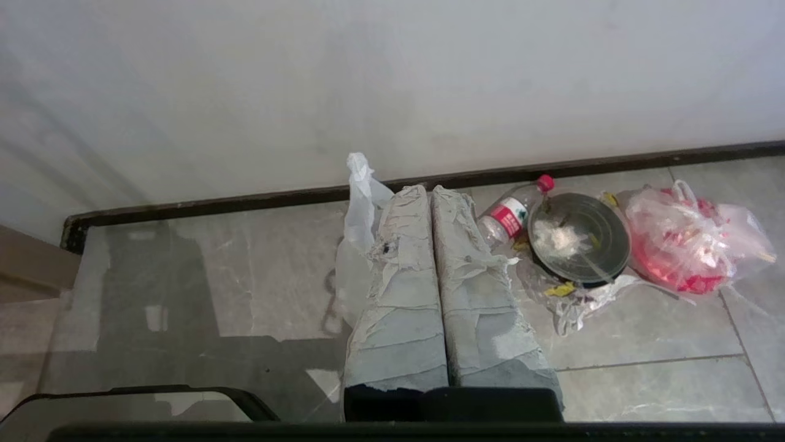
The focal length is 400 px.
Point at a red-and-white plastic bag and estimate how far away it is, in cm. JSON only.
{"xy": [701, 244], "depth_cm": 64.5}
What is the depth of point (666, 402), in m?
0.634
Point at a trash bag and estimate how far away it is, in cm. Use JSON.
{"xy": [369, 192], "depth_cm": 47.5}
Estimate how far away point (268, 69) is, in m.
0.501
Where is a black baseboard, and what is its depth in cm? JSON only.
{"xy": [609, 164], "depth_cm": 78.9}
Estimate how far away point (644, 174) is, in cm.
80.2
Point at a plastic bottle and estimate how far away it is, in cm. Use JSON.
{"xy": [503, 220], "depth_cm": 71.4}
